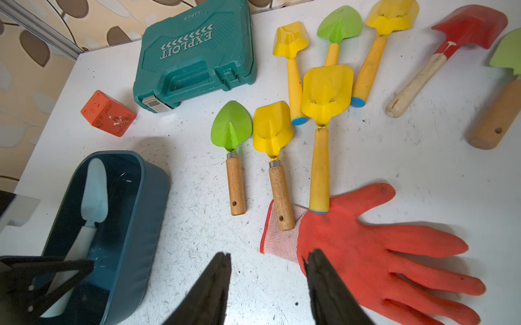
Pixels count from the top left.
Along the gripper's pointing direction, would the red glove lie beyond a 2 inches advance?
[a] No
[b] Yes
[b] Yes
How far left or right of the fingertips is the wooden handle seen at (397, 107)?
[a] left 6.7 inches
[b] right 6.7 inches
[b] right 6.7 inches
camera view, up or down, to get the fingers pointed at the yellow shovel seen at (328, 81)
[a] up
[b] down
[a] up
